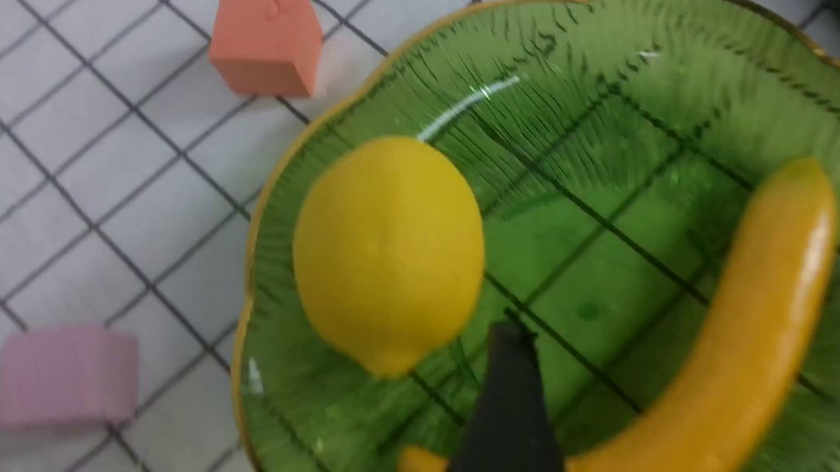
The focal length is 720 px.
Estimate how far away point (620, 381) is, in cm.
25.0
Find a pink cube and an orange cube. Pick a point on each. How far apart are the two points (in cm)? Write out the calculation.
Pink cube: pixel (64, 376), depth ≈ 25.4 cm
Orange cube: pixel (266, 41), depth ≈ 29.1 cm
Offset across the image ≈ 14.0 cm
Depth offset = 29.1 - 25.4 = 3.7 cm
Distance = √(offset across the image² + depth offset²) = √(14.0² + 3.7²) = 14.5 cm
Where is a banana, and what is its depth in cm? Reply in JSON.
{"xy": [764, 328], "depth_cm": 22.7}
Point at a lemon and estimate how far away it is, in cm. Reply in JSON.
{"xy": [387, 249], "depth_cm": 22.6}
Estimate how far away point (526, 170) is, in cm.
28.5
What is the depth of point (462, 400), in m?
0.26
